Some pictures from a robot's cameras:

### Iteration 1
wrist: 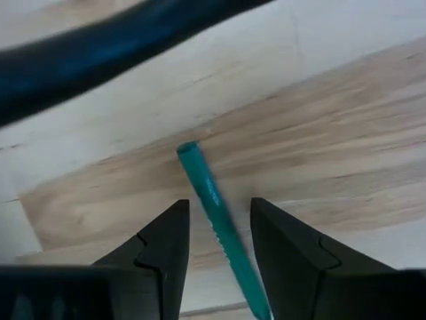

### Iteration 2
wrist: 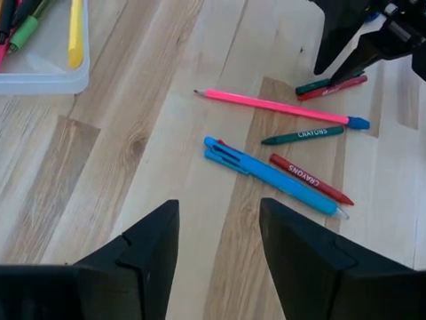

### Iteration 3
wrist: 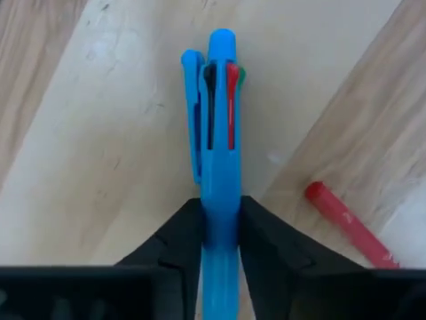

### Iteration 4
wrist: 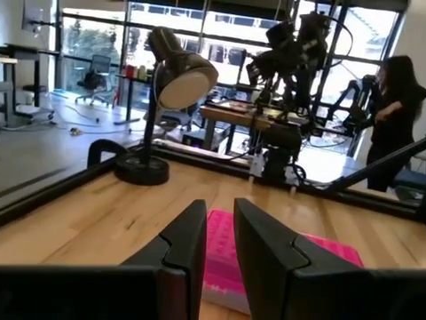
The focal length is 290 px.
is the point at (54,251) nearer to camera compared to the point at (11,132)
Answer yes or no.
yes
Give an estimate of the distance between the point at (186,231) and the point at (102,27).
around 537.8 centimetres
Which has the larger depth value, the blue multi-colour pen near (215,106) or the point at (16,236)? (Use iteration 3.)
the point at (16,236)
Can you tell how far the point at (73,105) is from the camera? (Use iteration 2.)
around 25.7 centimetres
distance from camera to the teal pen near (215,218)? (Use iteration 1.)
around 11.7 centimetres
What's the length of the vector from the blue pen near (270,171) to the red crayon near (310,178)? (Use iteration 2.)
around 4.2 centimetres
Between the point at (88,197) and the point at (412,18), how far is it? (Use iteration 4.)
around 437.4 centimetres
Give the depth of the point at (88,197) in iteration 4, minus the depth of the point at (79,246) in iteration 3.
40.1 centimetres
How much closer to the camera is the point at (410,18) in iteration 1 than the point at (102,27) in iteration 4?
453.4 centimetres
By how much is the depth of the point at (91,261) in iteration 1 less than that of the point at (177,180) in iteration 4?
54.3 centimetres
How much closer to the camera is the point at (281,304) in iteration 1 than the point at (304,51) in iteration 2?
24.7 centimetres
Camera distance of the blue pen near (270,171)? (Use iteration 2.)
around 26.3 centimetres
